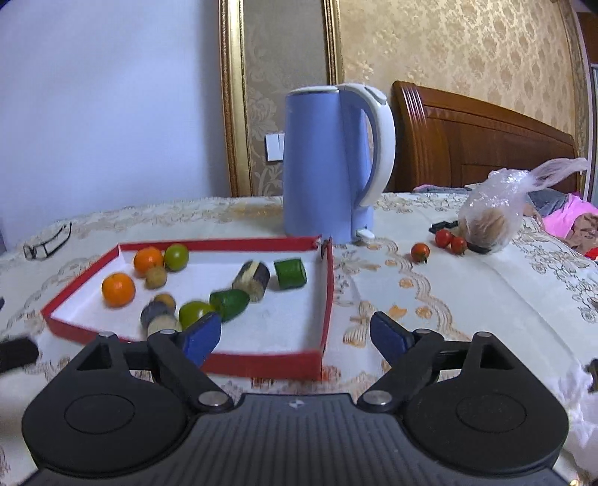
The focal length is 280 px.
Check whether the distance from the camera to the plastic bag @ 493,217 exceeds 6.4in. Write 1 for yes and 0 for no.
1
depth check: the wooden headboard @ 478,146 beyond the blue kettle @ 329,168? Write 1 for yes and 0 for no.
1
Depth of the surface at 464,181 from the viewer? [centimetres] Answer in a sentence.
Looking through the camera, the surface at 464,181 is about 100.5cm away.
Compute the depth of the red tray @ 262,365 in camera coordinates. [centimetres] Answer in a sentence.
The distance between the lens and the red tray @ 262,365 is 18.7cm.
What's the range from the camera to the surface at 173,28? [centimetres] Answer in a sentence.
Seen from the camera, the surface at 173,28 lies at a depth of 70.8cm.
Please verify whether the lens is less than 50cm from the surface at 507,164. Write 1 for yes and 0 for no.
0
